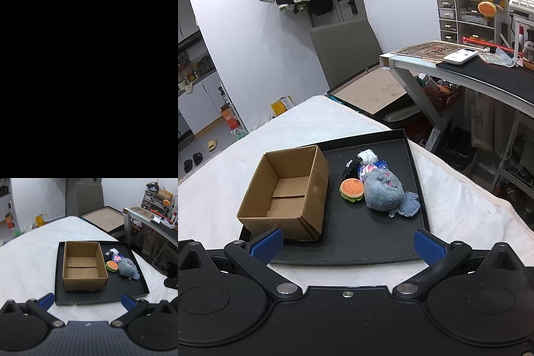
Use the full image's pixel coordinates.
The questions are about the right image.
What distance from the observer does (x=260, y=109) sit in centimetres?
153.7

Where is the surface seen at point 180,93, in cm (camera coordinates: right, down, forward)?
(-225.7, -111.1, 173.5)

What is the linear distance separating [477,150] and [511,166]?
6.35 inches

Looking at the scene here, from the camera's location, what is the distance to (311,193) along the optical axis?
0.369m

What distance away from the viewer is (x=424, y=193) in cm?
41.2

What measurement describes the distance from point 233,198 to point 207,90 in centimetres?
241.5

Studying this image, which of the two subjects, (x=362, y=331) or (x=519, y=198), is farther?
(x=519, y=198)

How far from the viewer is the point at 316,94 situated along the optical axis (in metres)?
1.746

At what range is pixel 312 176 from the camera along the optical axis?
389mm

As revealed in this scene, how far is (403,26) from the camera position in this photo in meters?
0.768

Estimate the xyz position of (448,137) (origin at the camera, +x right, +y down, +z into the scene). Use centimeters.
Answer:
(38.5, -16.6, 77.7)

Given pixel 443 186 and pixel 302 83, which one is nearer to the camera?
pixel 443 186

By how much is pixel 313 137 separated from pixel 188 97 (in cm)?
251.1

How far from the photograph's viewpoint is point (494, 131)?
58.2 cm

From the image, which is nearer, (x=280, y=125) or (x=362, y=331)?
(x=362, y=331)

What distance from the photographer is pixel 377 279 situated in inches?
12.60

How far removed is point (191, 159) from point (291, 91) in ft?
4.786
